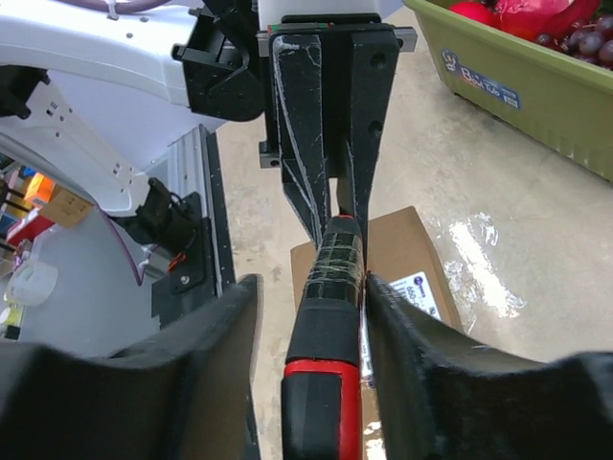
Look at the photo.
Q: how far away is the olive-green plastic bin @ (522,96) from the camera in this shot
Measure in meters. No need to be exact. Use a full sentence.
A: Relative to the camera, the olive-green plastic bin @ (522,96) sits at a depth of 0.38 meters.
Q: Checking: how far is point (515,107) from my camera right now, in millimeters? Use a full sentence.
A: Point (515,107) has a depth from the camera of 407 millimeters.
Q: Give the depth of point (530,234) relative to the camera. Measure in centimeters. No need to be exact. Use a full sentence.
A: From the lens, point (530,234) is about 41 centimeters away.
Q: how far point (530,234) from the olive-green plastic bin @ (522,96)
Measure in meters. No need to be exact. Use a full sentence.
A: The estimated distance from the olive-green plastic bin @ (522,96) to point (530,234) is 0.14 meters.
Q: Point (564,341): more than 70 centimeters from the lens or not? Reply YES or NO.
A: NO
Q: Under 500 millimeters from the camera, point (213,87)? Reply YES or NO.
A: YES
